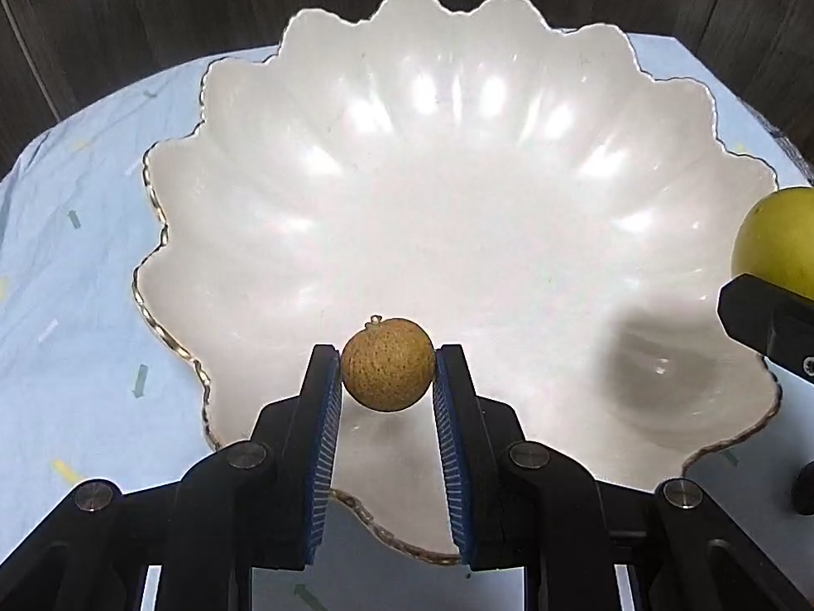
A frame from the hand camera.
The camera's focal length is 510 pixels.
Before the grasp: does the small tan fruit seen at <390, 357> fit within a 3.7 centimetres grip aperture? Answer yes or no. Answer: Yes.
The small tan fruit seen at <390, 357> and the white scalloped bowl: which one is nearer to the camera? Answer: The small tan fruit.
